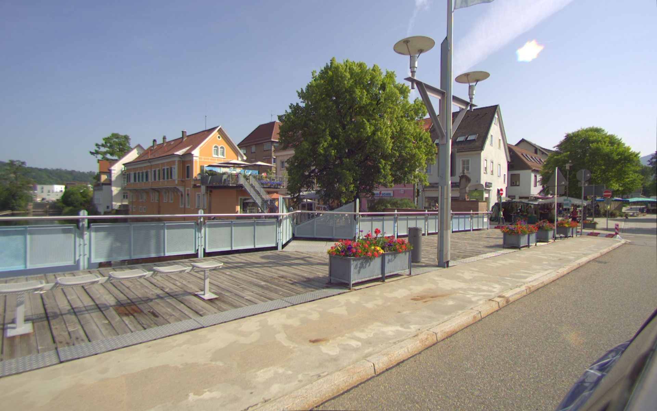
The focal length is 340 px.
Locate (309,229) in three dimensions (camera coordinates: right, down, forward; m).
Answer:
(-0.51, 0.93, 11.79)

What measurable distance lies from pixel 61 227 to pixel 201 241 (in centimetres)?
264

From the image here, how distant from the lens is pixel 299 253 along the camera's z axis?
868 cm

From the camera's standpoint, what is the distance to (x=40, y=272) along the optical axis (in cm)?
596

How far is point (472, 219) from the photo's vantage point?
17.8 m

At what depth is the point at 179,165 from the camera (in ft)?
156

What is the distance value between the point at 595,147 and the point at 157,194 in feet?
189

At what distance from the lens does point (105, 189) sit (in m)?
79.4

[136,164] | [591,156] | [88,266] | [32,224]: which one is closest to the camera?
[32,224]

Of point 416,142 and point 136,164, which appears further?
point 136,164

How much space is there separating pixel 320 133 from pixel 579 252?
701 inches

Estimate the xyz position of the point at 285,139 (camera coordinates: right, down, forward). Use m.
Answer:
(-3.24, -4.98, 28.34)

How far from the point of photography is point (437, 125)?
24.2 ft

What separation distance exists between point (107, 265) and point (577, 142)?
4315 cm

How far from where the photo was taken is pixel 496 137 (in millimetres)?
40485

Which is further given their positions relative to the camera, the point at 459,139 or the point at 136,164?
the point at 136,164

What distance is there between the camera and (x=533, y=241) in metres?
11.8

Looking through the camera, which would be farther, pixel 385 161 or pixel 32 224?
pixel 385 161

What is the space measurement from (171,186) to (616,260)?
161 feet

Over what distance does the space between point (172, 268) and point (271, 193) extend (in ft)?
75.3

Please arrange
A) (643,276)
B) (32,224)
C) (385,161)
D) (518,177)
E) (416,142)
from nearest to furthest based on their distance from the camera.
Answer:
1. (32,224)
2. (643,276)
3. (385,161)
4. (416,142)
5. (518,177)

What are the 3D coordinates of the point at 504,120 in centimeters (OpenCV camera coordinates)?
(2220, -963, 4190)

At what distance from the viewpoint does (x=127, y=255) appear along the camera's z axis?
6939 mm
